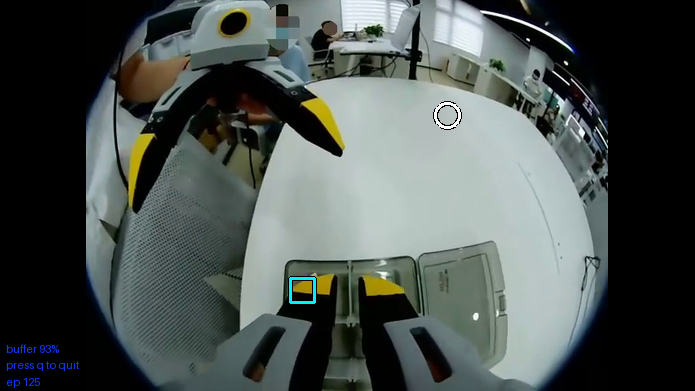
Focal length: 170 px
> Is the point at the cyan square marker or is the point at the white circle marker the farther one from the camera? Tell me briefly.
The point at the white circle marker, by depth.
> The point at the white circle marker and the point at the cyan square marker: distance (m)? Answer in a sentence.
They're about 0.477 m apart.
